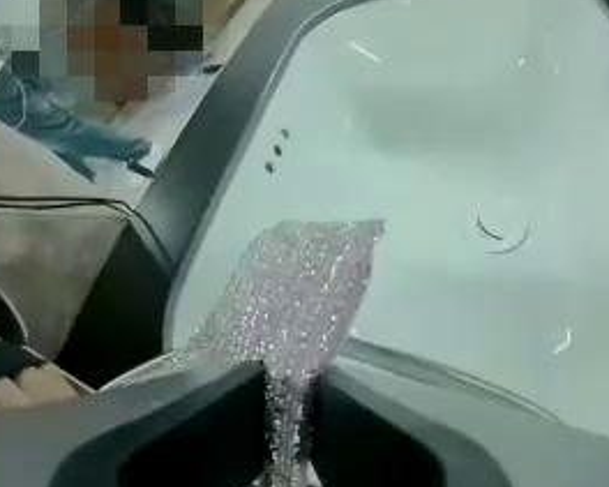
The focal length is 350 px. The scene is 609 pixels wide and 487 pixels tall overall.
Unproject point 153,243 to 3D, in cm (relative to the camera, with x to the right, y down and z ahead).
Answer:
(-11.3, 0.2, 24.8)

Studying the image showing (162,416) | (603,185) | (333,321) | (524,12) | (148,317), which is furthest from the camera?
(524,12)

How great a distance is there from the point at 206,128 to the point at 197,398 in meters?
0.271

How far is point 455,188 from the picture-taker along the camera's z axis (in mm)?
343

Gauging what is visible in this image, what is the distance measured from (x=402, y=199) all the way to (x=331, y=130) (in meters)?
0.106

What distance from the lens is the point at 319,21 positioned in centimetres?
34.7

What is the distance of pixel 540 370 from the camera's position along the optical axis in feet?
0.795

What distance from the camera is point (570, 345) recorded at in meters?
0.238

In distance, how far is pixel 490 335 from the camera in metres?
0.273

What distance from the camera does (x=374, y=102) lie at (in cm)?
37.1

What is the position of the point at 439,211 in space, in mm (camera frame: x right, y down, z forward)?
(137, -31, 340)

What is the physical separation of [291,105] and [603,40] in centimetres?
28.5

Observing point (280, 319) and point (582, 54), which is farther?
point (582, 54)

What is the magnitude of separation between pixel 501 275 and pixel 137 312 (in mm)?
295

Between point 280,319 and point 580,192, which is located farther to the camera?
point 580,192

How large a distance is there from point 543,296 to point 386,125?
0.240 m

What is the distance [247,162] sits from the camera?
272mm

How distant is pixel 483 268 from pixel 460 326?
2.27 inches

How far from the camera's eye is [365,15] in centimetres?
34.0

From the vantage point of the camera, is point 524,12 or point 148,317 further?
point 524,12

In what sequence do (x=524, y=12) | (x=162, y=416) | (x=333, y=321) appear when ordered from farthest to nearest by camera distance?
(x=524, y=12) > (x=333, y=321) > (x=162, y=416)

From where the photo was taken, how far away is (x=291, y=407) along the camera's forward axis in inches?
3.98

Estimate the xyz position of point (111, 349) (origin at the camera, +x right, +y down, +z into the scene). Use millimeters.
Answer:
(-127, 73, 213)
